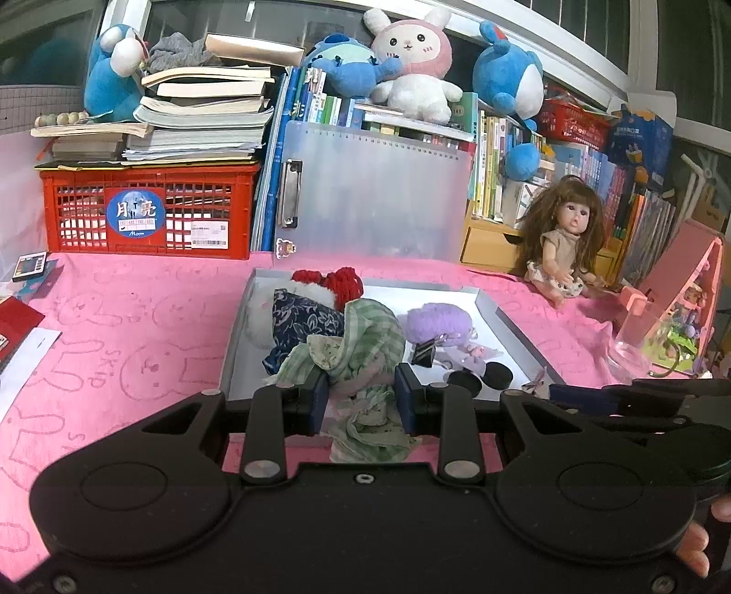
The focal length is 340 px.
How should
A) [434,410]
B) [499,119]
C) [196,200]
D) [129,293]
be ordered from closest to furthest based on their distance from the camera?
[434,410]
[129,293]
[196,200]
[499,119]

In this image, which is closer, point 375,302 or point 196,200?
point 375,302

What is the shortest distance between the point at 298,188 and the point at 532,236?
44.7 cm

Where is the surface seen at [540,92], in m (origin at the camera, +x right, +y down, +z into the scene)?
(0.386, -0.428, 0.583)

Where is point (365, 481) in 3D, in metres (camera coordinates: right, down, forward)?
(0.000, 0.037, 0.058)

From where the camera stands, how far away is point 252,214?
20.02 inches

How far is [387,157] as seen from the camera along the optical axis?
1.675 feet

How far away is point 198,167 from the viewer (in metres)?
0.415

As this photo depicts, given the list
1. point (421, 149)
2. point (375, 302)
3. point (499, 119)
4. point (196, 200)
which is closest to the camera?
point (375, 302)

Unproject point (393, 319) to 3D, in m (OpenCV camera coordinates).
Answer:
(0.013, 0.014, 0.157)

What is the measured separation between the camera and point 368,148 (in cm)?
49.5

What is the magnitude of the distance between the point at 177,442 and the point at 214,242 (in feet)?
1.541

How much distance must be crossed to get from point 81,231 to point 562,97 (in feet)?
3.296

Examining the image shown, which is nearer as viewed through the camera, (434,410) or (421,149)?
(434,410)

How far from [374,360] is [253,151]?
38.7 centimetres

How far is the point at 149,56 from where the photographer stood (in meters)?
0.361

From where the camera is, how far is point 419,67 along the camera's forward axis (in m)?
0.543

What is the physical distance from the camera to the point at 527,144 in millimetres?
581

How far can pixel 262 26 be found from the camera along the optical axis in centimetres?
59.5

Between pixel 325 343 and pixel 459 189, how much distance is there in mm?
491

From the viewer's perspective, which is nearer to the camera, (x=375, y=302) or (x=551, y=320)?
(x=375, y=302)

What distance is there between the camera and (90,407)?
191 millimetres

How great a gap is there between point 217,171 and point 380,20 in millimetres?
479
